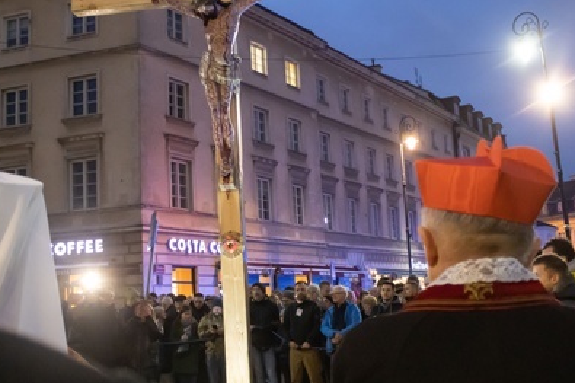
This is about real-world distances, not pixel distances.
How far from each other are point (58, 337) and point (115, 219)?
988 inches

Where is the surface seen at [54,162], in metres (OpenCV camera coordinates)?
(-8.46, -1.07, 28.51)

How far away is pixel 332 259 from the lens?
37448 mm

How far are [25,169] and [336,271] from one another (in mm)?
15556

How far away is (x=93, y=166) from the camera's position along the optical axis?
28.0m

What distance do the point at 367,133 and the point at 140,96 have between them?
1845cm

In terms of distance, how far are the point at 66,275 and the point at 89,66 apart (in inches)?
297

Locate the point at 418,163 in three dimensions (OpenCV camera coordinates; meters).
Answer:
(0.44, -0.09, 2.58)

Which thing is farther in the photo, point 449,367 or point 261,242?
point 261,242

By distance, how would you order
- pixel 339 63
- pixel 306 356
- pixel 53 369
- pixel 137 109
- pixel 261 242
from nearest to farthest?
pixel 53 369 < pixel 306 356 < pixel 137 109 < pixel 261 242 < pixel 339 63

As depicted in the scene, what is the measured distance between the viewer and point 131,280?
26.4 metres

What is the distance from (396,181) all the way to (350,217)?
6.98 m

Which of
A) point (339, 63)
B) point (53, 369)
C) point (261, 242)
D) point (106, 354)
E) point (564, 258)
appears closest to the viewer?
point (53, 369)

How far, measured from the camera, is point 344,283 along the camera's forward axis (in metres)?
37.9

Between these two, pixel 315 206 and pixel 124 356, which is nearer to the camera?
pixel 124 356

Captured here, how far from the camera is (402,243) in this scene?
45827 mm

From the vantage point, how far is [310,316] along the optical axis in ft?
45.3

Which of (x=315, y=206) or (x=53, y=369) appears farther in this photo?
(x=315, y=206)

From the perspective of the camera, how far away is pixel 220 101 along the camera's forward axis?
27.3 feet

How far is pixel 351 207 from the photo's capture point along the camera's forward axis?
40.8 m

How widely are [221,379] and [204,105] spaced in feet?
54.8

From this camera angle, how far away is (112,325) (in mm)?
8308

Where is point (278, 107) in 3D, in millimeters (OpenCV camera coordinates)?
(-388, -3805, 34979)
